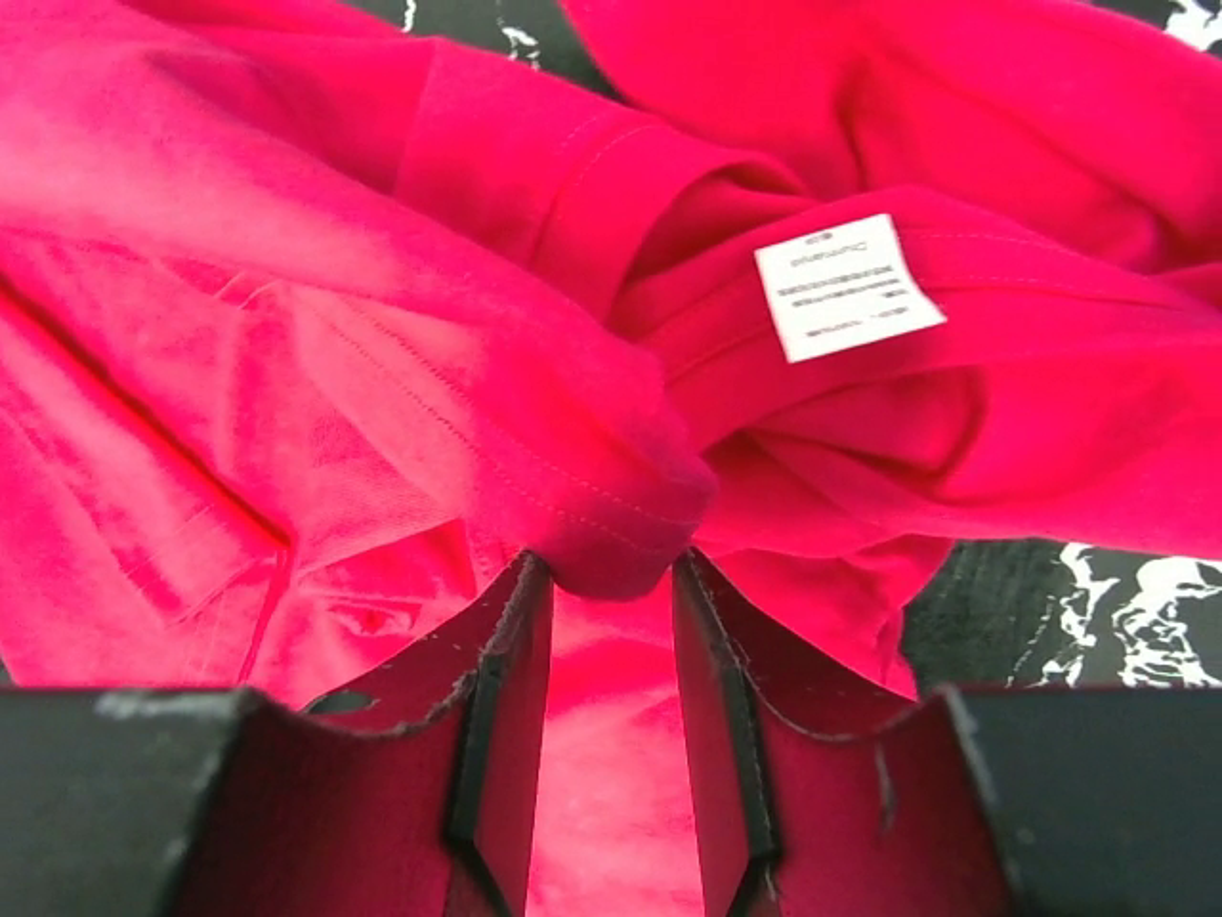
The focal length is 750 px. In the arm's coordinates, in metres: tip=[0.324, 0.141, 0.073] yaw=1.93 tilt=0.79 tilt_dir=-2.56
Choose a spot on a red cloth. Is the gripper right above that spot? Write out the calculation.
Red cloth: at (405, 367)
Where the gripper would land: (609, 564)
Gap right in the image ≈ -0.040 m
Gap up in the image ≈ 0.039 m
Image right, in the arm's axes = (cos(yaw), sin(yaw)) = (cos(1.93), sin(1.93)) = (-0.352, 0.936)
Image up, in the arm's axes = (-sin(yaw), cos(yaw)) = (-0.936, -0.352)
Move = gap right × image right + gap up × image up = -0.040 × (-0.352, 0.936) + 0.039 × (-0.936, -0.352) = (-0.022, -0.051) m
Target = tip + move = (0.324, 0.141) + (-0.022, -0.051) = (0.302, 0.090) m
Distance to move = √((-0.022)² + (-0.051)²) = 0.056 m
Lined up (within 0.02 m)? 0.056 ≥ 0.02, so no
